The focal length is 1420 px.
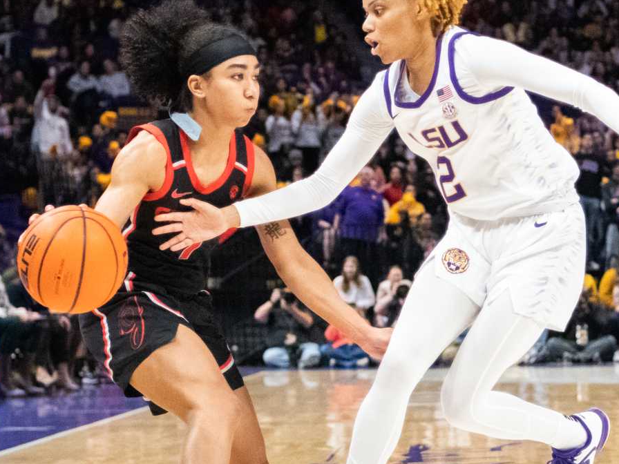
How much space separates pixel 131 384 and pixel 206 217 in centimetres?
61

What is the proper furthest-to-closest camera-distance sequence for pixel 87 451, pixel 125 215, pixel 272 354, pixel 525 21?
pixel 525 21, pixel 272 354, pixel 87 451, pixel 125 215

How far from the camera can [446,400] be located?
15.4 feet

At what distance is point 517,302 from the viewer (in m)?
4.57

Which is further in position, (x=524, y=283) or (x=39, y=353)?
(x=39, y=353)

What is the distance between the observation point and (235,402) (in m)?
4.63

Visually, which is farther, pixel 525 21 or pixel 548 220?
pixel 525 21

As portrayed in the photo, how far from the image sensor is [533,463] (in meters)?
7.53

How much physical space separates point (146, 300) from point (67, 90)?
18219 mm

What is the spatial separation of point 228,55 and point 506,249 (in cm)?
112

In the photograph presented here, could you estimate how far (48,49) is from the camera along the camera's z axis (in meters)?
23.5

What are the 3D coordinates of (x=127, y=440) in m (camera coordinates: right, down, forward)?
(-1.19, 1.36, 9.31)

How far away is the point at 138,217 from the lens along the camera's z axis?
4680 millimetres

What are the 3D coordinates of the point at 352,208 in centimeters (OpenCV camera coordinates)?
(56, -31, 1832)

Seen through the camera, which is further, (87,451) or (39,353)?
(39,353)

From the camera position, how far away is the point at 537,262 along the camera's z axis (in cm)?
464

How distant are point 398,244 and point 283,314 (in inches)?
66.7

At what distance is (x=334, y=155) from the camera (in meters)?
4.86

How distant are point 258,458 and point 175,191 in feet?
3.10

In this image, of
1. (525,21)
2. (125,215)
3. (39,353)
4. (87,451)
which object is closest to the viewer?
(125,215)

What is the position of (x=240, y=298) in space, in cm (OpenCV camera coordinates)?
(-89, 85, 1819)

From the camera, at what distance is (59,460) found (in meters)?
8.21

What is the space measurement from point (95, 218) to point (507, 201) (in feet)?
4.54
